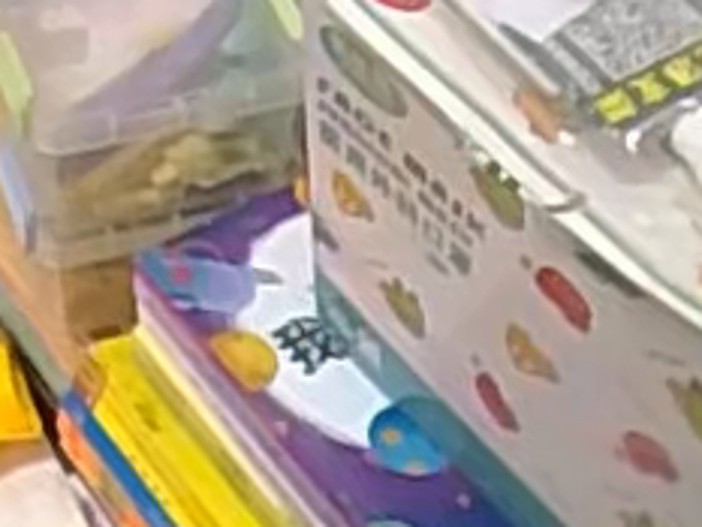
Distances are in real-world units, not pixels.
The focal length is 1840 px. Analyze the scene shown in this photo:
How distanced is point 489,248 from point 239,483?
186 millimetres

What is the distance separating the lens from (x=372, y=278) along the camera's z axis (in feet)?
1.97

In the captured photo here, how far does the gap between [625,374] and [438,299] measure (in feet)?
0.28

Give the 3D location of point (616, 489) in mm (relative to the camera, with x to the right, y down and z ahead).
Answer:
(73, 62, 529)

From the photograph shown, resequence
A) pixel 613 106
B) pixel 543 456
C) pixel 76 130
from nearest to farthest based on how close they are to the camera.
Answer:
pixel 613 106 < pixel 543 456 < pixel 76 130

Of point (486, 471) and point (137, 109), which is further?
point (137, 109)

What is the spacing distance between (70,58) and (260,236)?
12.4 cm

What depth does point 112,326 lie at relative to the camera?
749 millimetres

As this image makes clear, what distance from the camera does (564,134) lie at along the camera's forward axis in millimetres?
491

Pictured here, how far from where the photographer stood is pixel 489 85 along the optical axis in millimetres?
514

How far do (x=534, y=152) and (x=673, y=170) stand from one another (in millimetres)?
36

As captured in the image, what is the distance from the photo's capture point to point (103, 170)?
69.6 centimetres

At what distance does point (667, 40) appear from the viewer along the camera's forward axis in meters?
0.49

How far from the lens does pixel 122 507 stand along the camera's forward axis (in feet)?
2.39

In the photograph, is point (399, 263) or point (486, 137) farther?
point (399, 263)

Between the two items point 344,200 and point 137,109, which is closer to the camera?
point 344,200

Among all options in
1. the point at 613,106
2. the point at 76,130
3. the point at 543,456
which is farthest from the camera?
the point at 76,130

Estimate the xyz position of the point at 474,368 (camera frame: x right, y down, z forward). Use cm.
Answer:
(3.7, 3.2, 56.9)

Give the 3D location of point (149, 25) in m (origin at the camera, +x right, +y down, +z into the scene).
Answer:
(-0.082, -0.098, 0.750)

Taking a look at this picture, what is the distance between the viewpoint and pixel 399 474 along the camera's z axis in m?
0.62

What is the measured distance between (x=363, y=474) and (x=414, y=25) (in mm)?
165

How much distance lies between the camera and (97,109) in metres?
0.68

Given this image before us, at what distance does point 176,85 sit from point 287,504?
0.520ft
